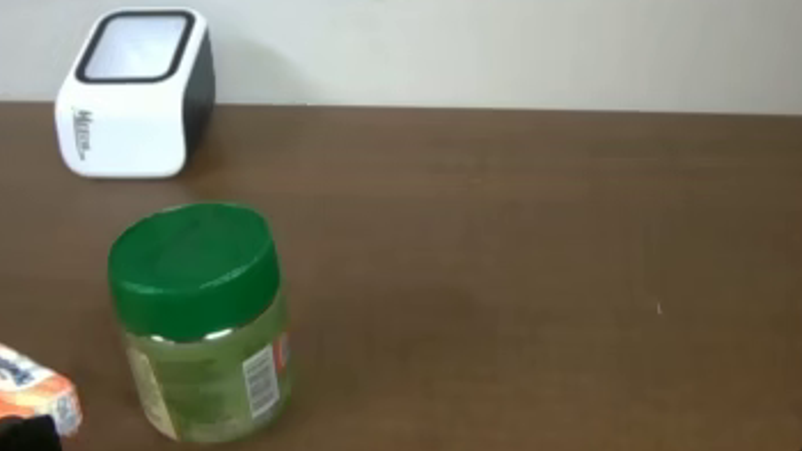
[request] Is there more horizontal room between the barcode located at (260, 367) and the right edge of the photo than between it and the left edge?
[reply] Yes
[request] Suppose the image is mirrored so that its top and bottom trade places. Is the jar then on the left or right side?
[reply] Left
[request] If only the left half of the picture were kept, would the jar be cropped out?
[reply] No
[request] If the picture were mirrored top-to-bottom, would the barcode then sit nearer the top edge than the jar?
[reply] Yes
